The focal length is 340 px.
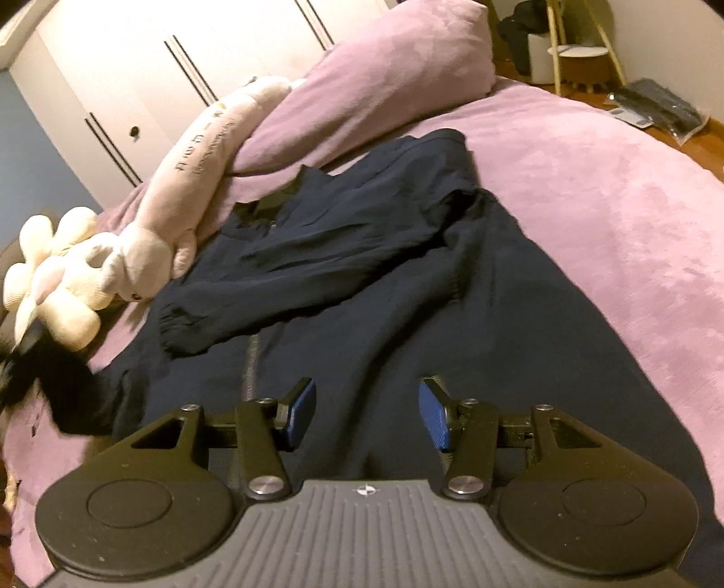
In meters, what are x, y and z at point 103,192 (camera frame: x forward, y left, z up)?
(1.861, 1.951, 0.858)

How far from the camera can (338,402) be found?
212 mm

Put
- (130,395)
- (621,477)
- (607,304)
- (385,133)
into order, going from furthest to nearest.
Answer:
(385,133) → (130,395) → (607,304) → (621,477)

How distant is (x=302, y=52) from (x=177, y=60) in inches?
31.92

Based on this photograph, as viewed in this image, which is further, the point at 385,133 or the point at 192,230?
the point at 192,230

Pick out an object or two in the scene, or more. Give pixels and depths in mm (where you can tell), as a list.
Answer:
- cream flower plush (49, 281)
- purple bed cover (610, 235): 212 mm
- purple pillow (398, 59): 478 mm
- zipper (251, 362): 314 mm
- dark navy zip jacket (452, 316): 230 mm
- stool (578, 59): 1222 mm

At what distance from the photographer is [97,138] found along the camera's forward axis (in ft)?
5.23

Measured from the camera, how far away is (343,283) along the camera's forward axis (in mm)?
315

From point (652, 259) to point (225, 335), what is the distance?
0.41 meters

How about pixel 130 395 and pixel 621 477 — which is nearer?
pixel 621 477

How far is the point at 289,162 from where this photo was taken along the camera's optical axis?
593mm

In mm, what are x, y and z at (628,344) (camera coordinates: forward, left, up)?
(161, -161, -23)

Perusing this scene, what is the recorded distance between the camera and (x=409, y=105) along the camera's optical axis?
1.714 ft

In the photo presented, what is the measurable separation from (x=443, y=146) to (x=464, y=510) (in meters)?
0.37

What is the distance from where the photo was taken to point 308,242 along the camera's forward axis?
14.07 inches

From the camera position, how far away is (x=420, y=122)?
539 mm

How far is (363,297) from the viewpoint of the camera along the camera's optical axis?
28.4 cm

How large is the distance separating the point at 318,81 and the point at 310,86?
0.02 meters
